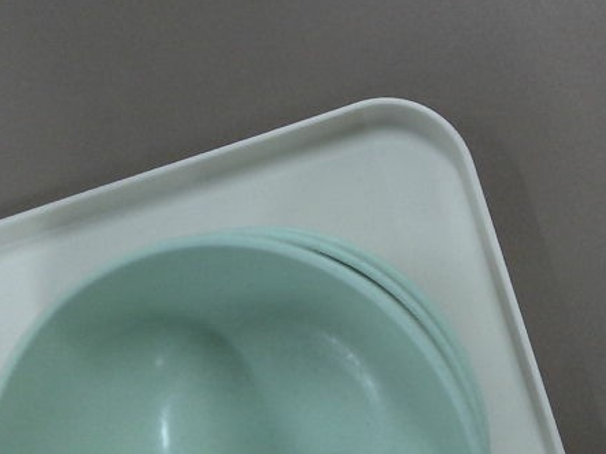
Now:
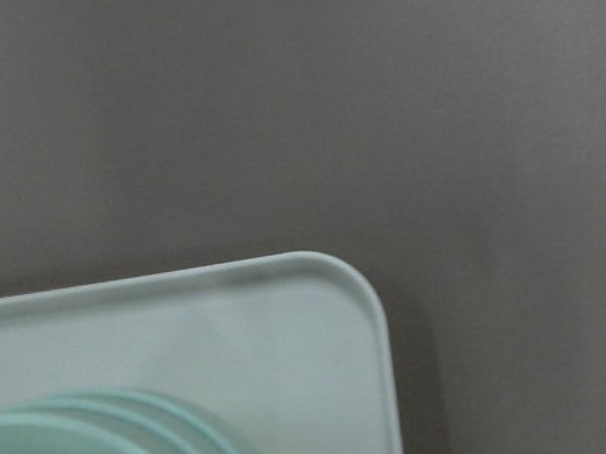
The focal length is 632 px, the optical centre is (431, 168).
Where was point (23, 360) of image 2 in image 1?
[105, 256]
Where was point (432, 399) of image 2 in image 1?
[528, 228]
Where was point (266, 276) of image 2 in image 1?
[338, 132]
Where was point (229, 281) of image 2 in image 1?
[300, 142]
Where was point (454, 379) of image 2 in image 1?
[547, 205]
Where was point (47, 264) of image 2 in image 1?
[109, 158]
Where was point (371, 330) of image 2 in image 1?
[455, 168]
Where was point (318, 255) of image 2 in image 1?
[388, 100]
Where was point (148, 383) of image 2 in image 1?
hidden
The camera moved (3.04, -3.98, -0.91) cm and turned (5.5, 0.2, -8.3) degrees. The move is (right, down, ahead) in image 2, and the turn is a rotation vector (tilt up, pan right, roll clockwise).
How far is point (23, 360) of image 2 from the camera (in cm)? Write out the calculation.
Match in image 1: (105, 256)
Lens distortion: small
Without the rotation = (105, 256) rotated by (-5.5, -0.2, 8.3) degrees = (84, 269)
Shift in y = 269 − 360 = -91 px
Pixels from centre = 269 − 168 = 101 px
Depth = (focal length × move down − pixels from centre × move ahead) ÷ shift = (632 × (-3.98) − 101 × (-0.91)) ÷ (-91) = (-2515.36 − (-91.91)) ÷ (-91) = -2423.45 ÷ (-91) = 26.6 cm
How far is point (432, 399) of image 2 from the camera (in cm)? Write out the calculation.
Match in image 1: (528, 228)
Lens distortion: small
Without the rotation = (528, 228) rotated by (-5.5, -0.2, 8.3) degrees = (513, 303)
Shift in y = 303 − 399 = -96 px
Pixels from centre = 303 − 168 = 135 px
Depth = (focal length × move down − pixels from centre × move ahead) ÷ shift = (632 × (-3.98) − 135 × (-0.91)) ÷ (-96) = (-2515.36 − (-122.85)) ÷ (-96) = -2392.51 ÷ (-96) = 24.9 cm
